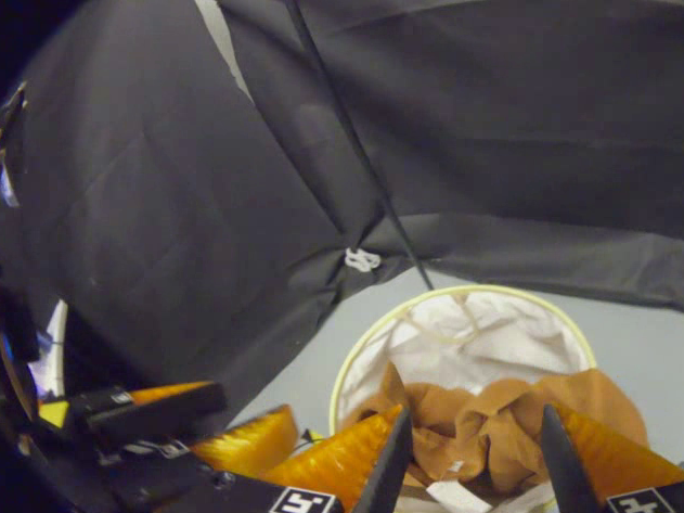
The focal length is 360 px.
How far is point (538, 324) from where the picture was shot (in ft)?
1.36

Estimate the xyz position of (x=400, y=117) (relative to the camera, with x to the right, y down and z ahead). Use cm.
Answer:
(10.7, -35.1, 71.9)

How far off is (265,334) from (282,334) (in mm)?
74

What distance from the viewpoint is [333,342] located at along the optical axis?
48.15 inches

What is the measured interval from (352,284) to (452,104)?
803 mm

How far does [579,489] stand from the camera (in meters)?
0.06

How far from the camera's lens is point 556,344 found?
394 mm

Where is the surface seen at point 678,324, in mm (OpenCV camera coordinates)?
(763, 181, 512)

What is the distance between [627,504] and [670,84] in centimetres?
62.8

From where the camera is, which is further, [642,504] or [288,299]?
[288,299]

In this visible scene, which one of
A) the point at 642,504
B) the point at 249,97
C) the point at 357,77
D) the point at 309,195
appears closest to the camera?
the point at 642,504

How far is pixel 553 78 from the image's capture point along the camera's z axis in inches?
17.19

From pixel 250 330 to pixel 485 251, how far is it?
0.91m

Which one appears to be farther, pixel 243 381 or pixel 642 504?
pixel 243 381

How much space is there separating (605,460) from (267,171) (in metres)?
1.08

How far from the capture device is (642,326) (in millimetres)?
577

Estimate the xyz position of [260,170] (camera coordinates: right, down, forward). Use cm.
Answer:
(-26.4, -28.7, 102.1)

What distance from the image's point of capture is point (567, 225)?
691 millimetres

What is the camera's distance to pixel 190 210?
100.4 cm

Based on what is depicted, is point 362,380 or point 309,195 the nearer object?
point 362,380

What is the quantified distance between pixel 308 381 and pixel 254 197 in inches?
28.65

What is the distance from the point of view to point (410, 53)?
0.55 metres

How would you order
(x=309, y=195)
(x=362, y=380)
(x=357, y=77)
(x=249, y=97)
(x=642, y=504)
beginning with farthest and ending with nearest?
(x=309, y=195), (x=249, y=97), (x=357, y=77), (x=362, y=380), (x=642, y=504)
